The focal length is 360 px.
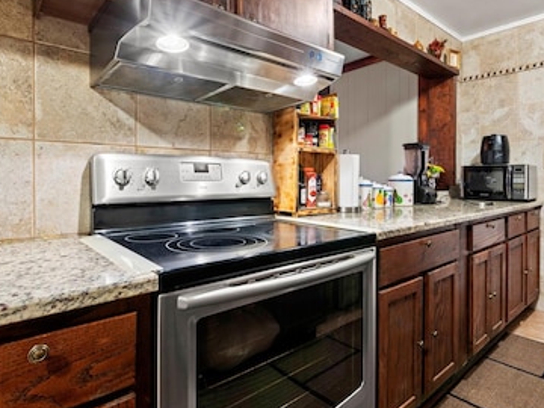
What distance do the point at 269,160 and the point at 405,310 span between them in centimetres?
90

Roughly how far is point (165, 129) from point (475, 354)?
1.93 metres

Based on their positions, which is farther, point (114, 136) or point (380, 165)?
point (380, 165)

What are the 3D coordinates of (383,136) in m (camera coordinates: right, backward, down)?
(1.18, -3.70, -0.71)

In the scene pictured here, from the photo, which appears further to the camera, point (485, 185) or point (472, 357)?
point (485, 185)

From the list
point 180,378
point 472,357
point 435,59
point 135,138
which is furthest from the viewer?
point 435,59

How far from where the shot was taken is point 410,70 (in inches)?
113

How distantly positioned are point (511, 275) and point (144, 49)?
2.41m

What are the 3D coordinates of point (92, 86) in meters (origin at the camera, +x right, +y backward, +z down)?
(-0.61, -1.26, -0.40)

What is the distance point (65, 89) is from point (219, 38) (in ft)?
1.88

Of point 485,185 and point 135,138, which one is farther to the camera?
point 485,185

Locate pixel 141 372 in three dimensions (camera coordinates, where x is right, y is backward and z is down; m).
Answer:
(-0.26, -0.76, 0.34)

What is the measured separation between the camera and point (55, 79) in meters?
1.19

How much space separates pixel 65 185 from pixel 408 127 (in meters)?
3.07

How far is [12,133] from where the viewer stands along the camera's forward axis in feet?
3.70

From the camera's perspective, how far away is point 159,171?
1310 mm

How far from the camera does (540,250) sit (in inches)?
108

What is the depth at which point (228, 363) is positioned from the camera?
2.96 ft

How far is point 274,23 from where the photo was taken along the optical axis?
128 centimetres

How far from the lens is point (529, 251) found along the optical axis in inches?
98.9

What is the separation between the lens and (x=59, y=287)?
0.67 m

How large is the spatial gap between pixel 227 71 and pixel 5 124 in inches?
27.0

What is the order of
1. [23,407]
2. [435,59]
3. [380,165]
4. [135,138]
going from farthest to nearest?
[380,165]
[435,59]
[135,138]
[23,407]
